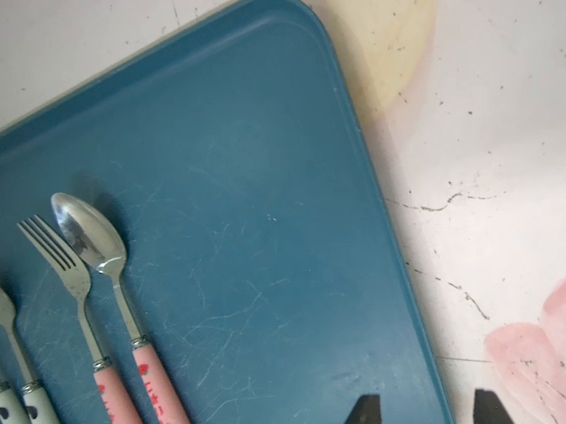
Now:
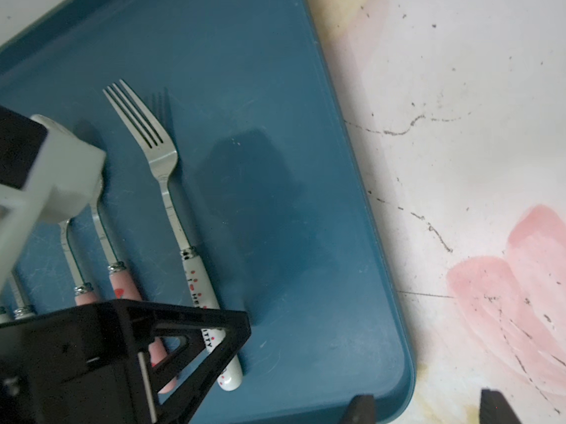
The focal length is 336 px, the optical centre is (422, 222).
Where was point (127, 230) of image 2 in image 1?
[151, 301]
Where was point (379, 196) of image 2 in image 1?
[417, 268]
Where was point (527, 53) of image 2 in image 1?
[558, 140]
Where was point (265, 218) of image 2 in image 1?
[301, 289]
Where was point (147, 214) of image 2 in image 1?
[173, 286]
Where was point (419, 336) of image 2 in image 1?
[457, 399]
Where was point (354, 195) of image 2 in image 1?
[393, 267]
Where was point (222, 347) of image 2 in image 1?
moved
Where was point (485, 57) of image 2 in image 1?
[519, 142]
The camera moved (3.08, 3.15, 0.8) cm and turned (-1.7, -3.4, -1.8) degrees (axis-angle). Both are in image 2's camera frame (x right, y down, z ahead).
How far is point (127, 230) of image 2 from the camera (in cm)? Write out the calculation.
In image 1: (151, 301)
Lens distortion: small
Corrected for the turn = (151, 301) rotated by (1.7, 3.4, 1.8) degrees = (182, 280)
Disparity in x = 182 − 127 = 55 px
Pixels from centre = 182 − 422 = -240 px
Depth = (focal length × move right − pixels from centre × move ahead) / disparity = (336 × 3.08 − (-240) × 0.8) / 55 = (1034.88 − (-192)) / 55 = 1226.88 / 55 = 22.3 cm
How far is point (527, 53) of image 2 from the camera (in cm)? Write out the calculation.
In image 1: (558, 140)
Lens distortion: small, but non-square pixels can throw off triangulation
Depth by eye ≈ 15.4 cm
